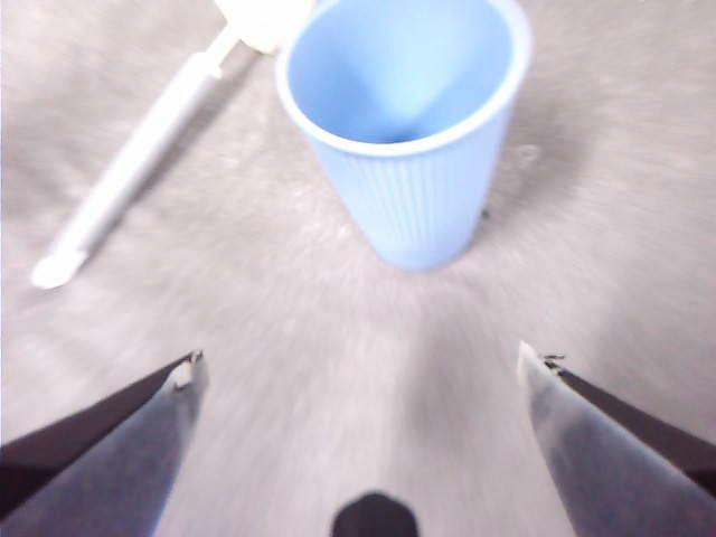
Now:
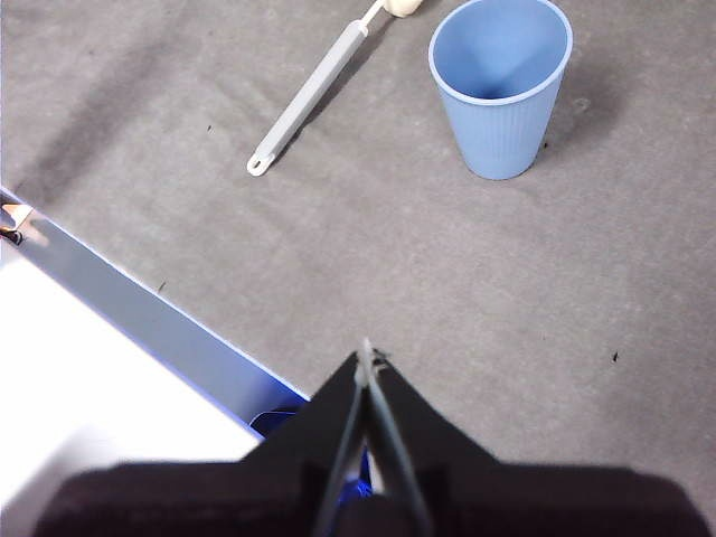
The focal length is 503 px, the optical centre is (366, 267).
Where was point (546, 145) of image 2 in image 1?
[486, 215]
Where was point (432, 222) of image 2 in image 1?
[329, 343]
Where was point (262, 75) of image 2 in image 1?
[75, 139]
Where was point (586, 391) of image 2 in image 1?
out of view
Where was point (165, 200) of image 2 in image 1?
out of view
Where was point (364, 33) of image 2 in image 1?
[216, 74]
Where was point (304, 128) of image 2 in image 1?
[132, 210]
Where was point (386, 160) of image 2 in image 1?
[255, 250]
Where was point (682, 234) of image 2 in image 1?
[714, 337]
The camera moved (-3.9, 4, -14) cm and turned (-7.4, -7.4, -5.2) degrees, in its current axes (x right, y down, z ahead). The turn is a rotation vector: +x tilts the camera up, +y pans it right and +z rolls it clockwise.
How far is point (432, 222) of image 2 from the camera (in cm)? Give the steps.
In image 1: (329, 343)
Lens distortion: small
Without the rotation = (329, 343) rotated by (7.4, 7.4, 5.2) degrees = (390, 277)
Disparity in y = 277 - 222 = 55 px
Pixels from centre = 277 - 267 = 10 px
Depth = (focal length * move down - pixels from centre * move ahead) / disparity = (503 * 4 - 10 * (-14)) / 55 = (2012 - (-140)) / 55 = 2152 / 55 = 39.1 cm
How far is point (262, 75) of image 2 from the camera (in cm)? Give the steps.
In image 1: (75, 139)
Lens distortion: small
Without the rotation = (75, 139) rotated by (7.4, 7.4, 5.2) degrees = (161, 55)
Disparity in x = 161 - 262 = -101 px
Pixels from centre = 161 - 366 = -205 px
Depth = (focal length * move right - pixels from centre * move ahead) / disparity = (503 * (-3.9) - (-205) * (-14)) / (-101) = (-1961.7 - 2870) / (-101) = -4831.7 / (-101) = 47.8 cm
